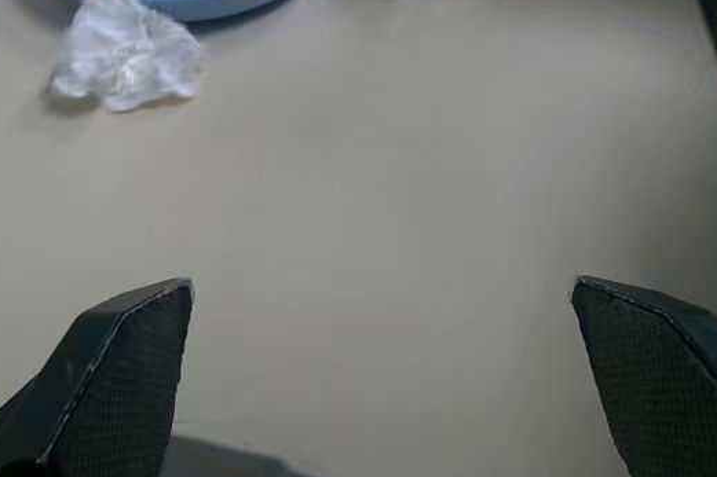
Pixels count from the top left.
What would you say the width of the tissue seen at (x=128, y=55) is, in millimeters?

63

